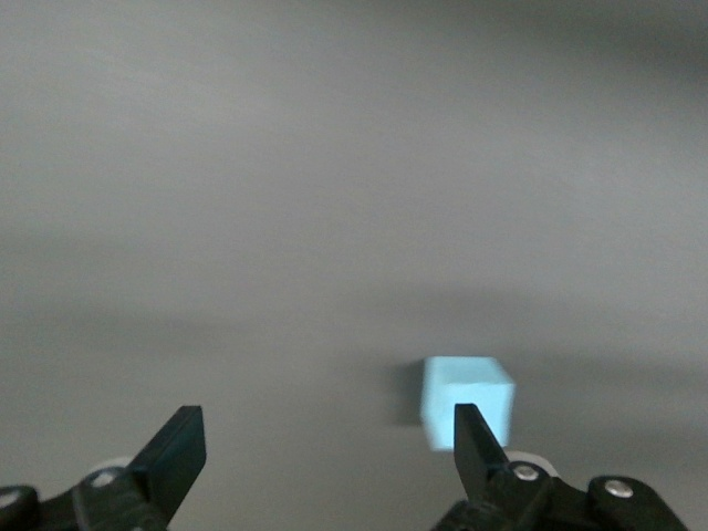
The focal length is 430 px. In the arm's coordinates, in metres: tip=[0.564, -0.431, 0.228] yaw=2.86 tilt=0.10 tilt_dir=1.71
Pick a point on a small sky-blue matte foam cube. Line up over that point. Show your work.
Small sky-blue matte foam cube: pixel (454, 381)
Going straight down, the gripper lands at: (336, 294)
Offset right in the image ≈ 0.097 m
Offset up in the image ≈ -0.066 m
Image right, in the arm's axes = (cos(yaw), sin(yaw)) = (cos(2.86), sin(2.86)) = (-0.961, 0.278)
Image up, in the arm's axes = (-sin(yaw), cos(yaw)) = (-0.278, -0.961)
Move = offset right × image right + offset up × image up = 0.097 × (-0.961, 0.278) + (-0.066) × (-0.278, -0.961) = (-0.075, 0.090) m
Target = tip + move = (0.564, -0.431) + (-0.075, 0.090) = (0.489, -0.341) m
Distance to move = √((-0.075)² + 0.090²) = 0.117 m
Lined up before moving (within 0.02 m)? 0.117 ≥ 0.02, so no
